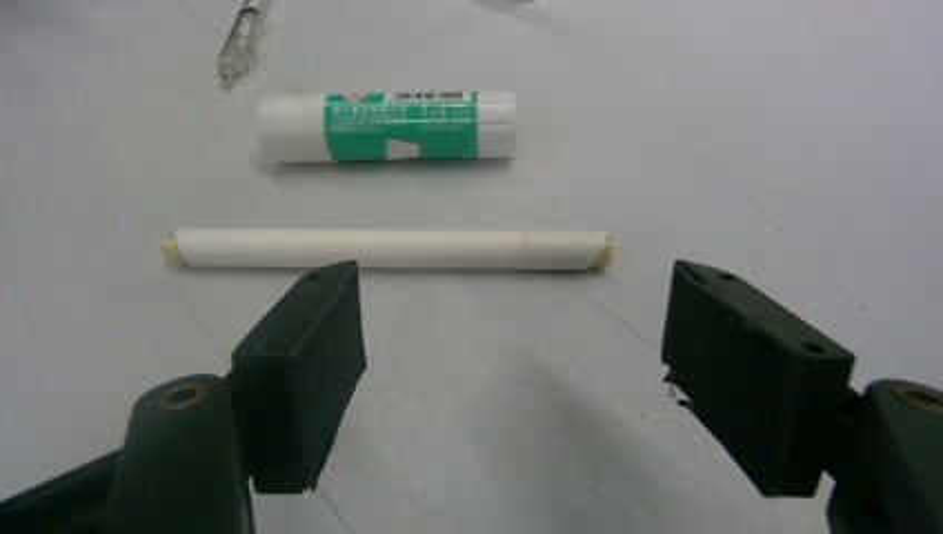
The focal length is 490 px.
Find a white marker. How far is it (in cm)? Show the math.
Location: (388, 248)
Edges: (165, 250), (612, 250)
Span in the image = 612 - 165 = 447 px
True span: about 14.8 cm
Distance = focal length * true span / span in the image = 490 * 14.8 / 447 = 16.2 cm
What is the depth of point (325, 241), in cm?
16.0
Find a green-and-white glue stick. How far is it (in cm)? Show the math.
Location: (388, 125)
Edges: (259, 129), (514, 123)
Span in the image = sqrt((514 - 259)^2 + (129 - 123)^2) = 255 px
True span: about 9.7 cm
Distance = focal length * true span / span in the image = 490 * 9.7 / 255 = 18.6 cm
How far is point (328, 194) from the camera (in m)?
0.19
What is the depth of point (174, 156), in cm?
20.5
